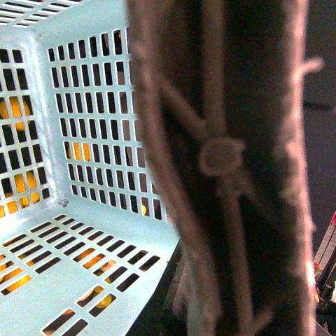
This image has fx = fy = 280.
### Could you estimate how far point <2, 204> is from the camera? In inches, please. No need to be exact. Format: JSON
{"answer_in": 11}

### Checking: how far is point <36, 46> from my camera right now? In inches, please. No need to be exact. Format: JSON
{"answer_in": 11}

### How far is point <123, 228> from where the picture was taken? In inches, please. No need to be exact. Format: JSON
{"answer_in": 12}

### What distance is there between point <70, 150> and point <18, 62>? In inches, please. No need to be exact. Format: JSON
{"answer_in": 4}

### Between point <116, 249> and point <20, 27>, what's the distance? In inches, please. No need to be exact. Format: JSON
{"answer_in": 9}

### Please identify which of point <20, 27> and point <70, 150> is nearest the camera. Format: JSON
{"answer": "point <20, 27>"}

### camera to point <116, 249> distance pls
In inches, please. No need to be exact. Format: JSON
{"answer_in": 11}

